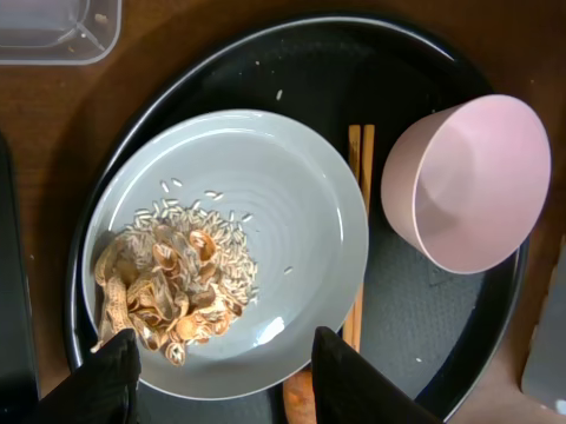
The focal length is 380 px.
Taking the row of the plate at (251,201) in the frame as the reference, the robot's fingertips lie below it.
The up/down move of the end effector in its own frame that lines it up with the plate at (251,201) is 1.2 inches down.
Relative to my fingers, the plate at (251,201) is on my right.
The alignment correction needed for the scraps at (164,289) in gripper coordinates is 1.4 inches to the left and 2.5 inches down.
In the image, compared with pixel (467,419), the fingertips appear higher.
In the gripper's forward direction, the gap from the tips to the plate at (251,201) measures 6.2 inches.
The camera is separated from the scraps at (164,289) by 8.7 inches.
